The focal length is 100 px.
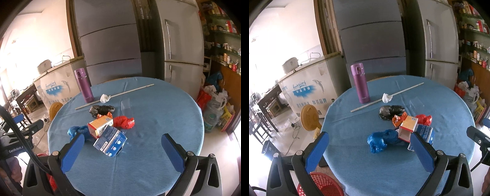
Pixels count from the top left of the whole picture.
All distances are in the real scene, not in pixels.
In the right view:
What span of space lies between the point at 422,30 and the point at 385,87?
2.517 ft

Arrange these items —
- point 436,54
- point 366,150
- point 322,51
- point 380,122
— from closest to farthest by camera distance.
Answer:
point 366,150 → point 380,122 → point 436,54 → point 322,51

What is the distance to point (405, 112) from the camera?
38.2 cm

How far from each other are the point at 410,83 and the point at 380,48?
0.411 meters

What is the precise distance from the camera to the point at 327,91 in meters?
1.115

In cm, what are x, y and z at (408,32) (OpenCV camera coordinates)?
(59.2, -101.1, 110.9)

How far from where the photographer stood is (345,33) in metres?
0.713

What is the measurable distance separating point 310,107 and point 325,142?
3.792ft

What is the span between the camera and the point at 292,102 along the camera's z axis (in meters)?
1.233

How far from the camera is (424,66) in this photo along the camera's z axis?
908mm

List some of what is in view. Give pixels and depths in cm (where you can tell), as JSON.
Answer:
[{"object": "blue plastic bag", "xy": [380, 139], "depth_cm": 27.3}, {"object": "red basket", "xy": [319, 188]}, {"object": "round blue table", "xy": [384, 169], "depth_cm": 23.2}]

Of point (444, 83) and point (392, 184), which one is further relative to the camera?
point (444, 83)

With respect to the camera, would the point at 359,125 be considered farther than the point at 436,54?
No

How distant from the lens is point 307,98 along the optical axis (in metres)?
1.180

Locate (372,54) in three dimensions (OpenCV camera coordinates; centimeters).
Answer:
(2.8, -40.1, 82.3)

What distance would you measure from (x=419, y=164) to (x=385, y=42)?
34.86 inches

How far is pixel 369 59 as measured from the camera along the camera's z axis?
2.783 feet

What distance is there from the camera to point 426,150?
0.215 ft
